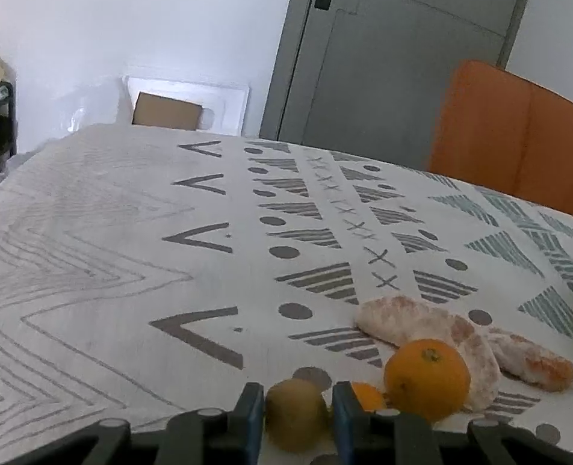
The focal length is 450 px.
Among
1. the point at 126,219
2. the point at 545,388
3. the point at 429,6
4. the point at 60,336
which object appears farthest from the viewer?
the point at 429,6

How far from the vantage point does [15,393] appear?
0.151m

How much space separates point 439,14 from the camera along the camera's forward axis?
59.71 inches

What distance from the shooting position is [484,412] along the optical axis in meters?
0.200

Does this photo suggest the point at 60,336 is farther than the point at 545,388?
No

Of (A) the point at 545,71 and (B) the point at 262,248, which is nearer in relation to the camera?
(B) the point at 262,248

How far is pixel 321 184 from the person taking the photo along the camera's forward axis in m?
0.405

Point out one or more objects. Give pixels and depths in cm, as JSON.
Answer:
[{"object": "orange chair", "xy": [522, 139], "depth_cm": 78.6}, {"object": "grey door", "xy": [425, 6], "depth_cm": 150.4}, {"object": "green-brown kiwi", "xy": [297, 415], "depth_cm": 12.8}]

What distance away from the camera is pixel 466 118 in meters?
0.711

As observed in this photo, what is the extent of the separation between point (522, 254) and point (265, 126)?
142.2cm

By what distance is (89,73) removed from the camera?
1.525m

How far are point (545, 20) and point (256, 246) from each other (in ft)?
5.574

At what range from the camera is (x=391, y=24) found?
5.032ft

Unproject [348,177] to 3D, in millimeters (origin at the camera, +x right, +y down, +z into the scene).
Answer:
(61, -55, 437)

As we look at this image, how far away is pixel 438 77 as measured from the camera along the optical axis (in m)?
1.641

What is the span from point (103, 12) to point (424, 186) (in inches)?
58.33

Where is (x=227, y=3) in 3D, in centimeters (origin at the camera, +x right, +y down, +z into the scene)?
(-21.7, -83.5, 146.5)

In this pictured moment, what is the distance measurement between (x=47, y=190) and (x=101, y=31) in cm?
145.5
